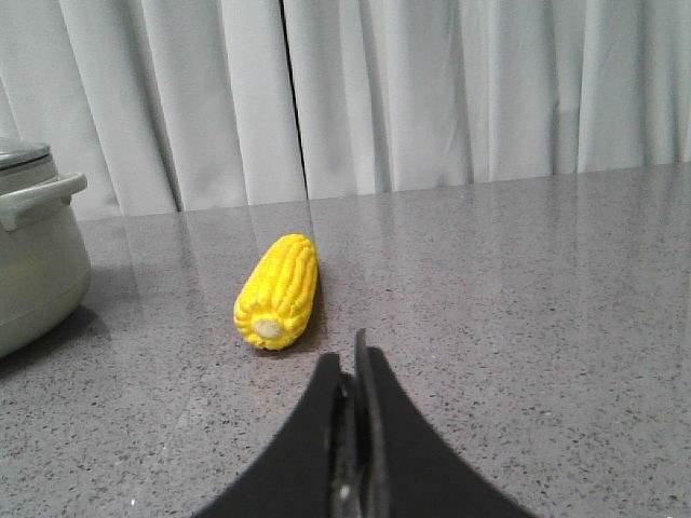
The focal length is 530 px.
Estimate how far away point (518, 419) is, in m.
0.271
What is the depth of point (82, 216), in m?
0.818
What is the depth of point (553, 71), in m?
0.720
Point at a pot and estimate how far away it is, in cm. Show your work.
Location: (44, 259)
Endpoints: (45, 146), (45, 332)
Apparent span = 332 - 146 = 186 px
Actual span ≈ 14.4 cm
Depth = focal length · actual span / apparent span = 530 · 14.4 / 186 = 41.0 cm
